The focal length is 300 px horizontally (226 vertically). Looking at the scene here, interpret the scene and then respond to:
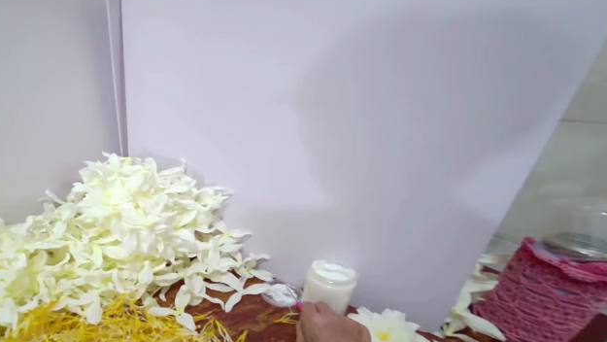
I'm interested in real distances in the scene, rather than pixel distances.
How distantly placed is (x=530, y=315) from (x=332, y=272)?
232mm

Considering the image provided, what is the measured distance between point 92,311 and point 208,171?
1.081 feet

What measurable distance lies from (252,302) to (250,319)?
41 mm

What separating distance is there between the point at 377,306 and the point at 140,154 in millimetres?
540

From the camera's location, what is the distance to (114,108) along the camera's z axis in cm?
53.9

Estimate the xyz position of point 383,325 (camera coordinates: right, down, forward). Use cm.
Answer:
(9.9, 26.7, 41.7)

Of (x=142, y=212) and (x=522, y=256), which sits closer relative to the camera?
(x=142, y=212)

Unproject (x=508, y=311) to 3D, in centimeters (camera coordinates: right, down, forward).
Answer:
(25.5, 24.5, 46.7)

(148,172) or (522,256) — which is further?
(522,256)

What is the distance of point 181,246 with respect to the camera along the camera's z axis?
43.3cm

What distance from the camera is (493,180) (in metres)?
0.39

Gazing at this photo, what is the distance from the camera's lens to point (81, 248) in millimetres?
362

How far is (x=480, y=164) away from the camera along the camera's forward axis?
1.289ft

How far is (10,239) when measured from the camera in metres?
0.32

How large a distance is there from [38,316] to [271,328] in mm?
299

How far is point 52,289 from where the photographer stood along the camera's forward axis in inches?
12.17

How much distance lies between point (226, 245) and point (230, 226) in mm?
45

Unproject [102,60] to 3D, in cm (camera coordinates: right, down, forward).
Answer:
(-36.9, -27.6, 51.4)

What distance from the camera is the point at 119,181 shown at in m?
0.40

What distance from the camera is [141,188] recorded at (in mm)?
391
